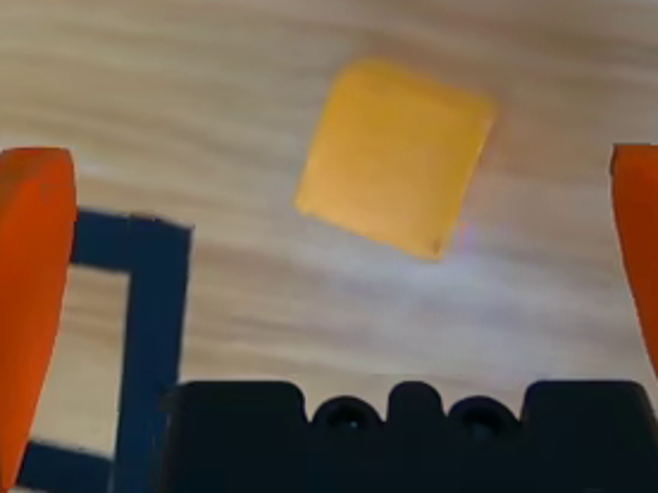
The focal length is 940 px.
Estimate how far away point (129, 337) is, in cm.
29.7
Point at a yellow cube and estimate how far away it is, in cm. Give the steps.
Pixel: (399, 136)
Opposite edges: (320, 129), (468, 182)
Size in the image = √((468 − 320)² + (182 − 129)²) = 157 px
Physical size ≈ 3.8 cm
Distance = focal length × physical size / size in the image = 940 × 3.8 / 157 = 22.8 cm
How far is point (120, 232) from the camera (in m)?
0.293
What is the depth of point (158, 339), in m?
0.295
